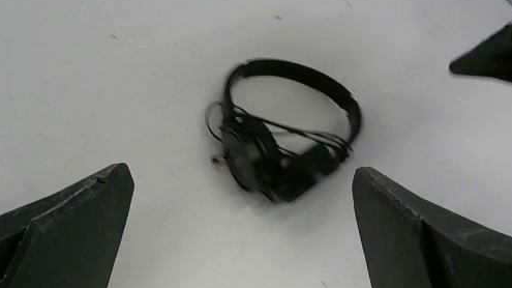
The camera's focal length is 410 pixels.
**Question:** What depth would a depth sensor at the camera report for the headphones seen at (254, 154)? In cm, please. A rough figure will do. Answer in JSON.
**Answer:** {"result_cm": 37}

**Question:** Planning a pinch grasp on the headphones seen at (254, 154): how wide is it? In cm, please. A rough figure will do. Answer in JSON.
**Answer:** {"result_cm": 15}

